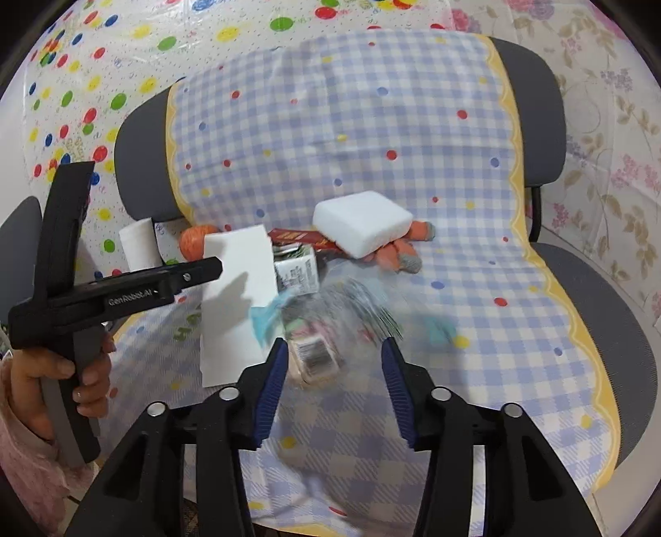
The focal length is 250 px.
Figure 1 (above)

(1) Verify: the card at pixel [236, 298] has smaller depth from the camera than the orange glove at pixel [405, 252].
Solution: Yes.
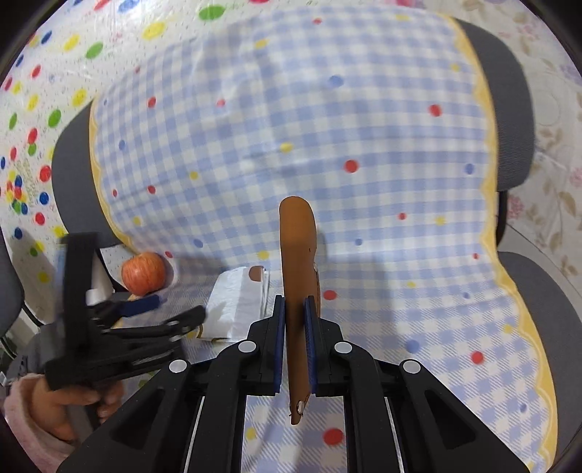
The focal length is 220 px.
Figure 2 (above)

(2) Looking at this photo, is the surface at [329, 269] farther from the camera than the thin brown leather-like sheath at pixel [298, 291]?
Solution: Yes.
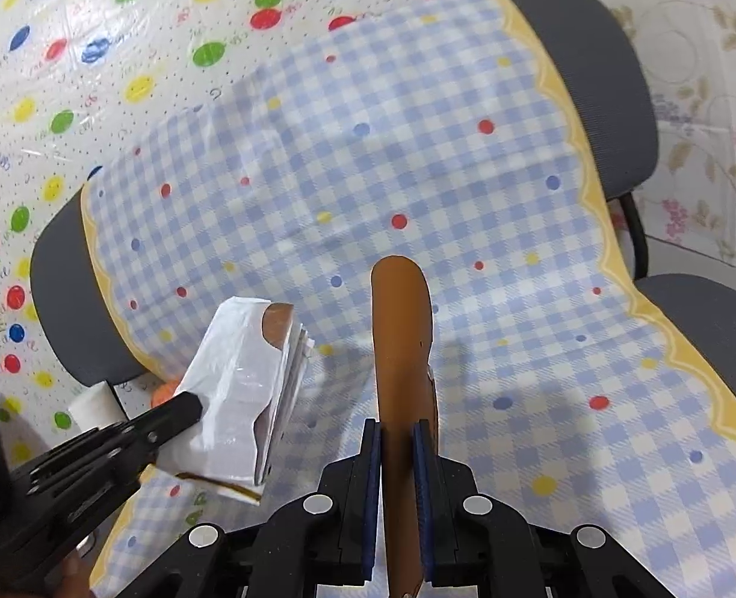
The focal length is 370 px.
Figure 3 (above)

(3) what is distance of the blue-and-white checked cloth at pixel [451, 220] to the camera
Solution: 0.355 m.
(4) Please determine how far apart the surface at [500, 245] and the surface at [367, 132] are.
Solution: 0.174 m.
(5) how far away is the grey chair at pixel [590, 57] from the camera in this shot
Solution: 0.276 m.
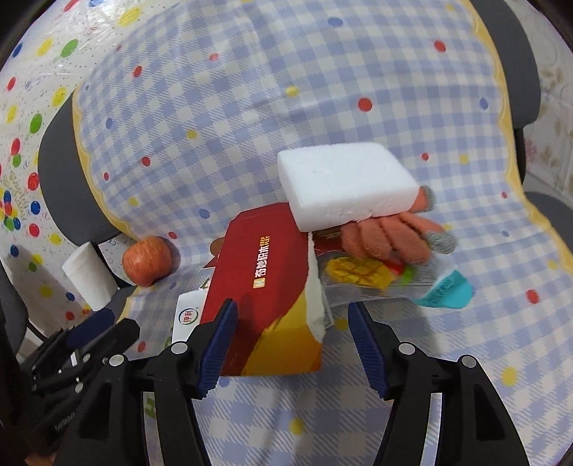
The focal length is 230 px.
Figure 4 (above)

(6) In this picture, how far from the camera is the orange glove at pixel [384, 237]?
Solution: 0.145 m.
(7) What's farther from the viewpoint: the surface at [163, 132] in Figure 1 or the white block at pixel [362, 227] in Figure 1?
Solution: The surface at [163, 132] in Figure 1.
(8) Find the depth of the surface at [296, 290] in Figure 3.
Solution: 0.387 m.
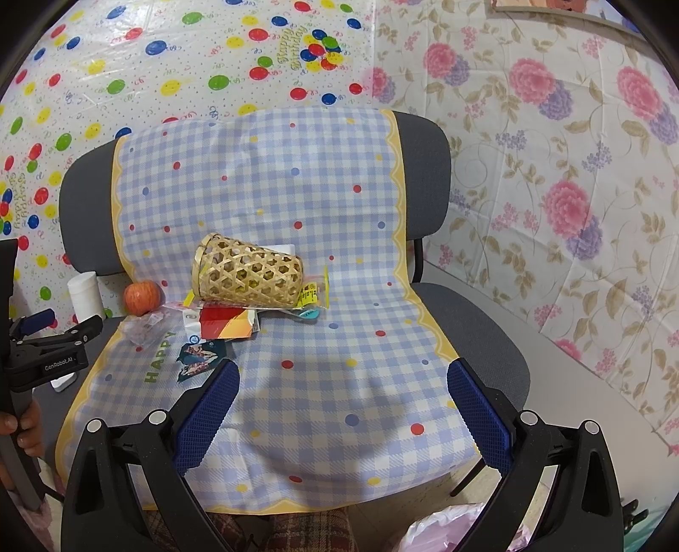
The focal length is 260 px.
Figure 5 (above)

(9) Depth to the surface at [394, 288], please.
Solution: 0.513 m.
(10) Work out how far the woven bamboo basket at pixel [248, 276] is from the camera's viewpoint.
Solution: 0.300 m.
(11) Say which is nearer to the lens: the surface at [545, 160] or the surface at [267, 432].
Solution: The surface at [267, 432].
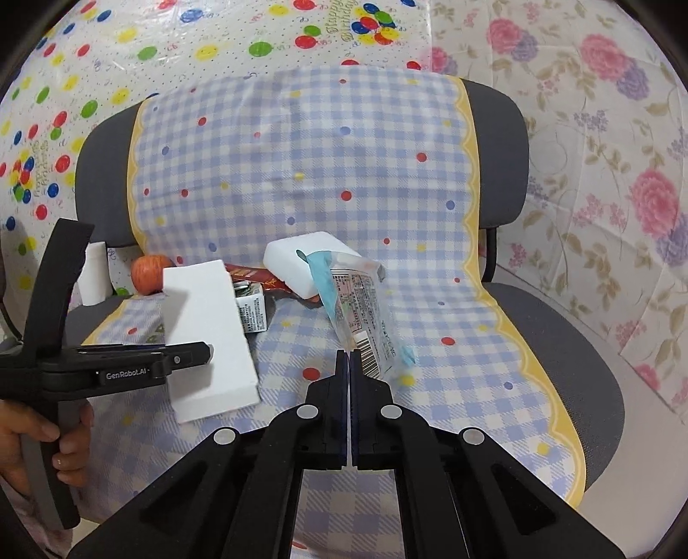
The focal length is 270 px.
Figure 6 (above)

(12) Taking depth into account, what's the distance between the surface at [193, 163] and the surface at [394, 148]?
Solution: 0.304 m.
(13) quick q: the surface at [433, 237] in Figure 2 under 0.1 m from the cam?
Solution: No.
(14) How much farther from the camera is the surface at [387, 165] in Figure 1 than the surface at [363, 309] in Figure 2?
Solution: 0.116 m.
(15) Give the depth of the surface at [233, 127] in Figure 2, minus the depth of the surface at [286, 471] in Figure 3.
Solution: -0.055 m.
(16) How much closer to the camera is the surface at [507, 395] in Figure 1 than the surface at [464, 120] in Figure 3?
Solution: 0.180 m.
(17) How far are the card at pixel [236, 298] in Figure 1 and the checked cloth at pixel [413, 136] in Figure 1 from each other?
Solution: 0.311 m.
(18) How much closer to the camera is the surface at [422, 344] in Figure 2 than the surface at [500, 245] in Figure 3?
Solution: 0.183 m.
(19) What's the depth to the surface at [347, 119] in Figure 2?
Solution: 0.207 m.
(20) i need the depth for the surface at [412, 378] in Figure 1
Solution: 0.084 m.
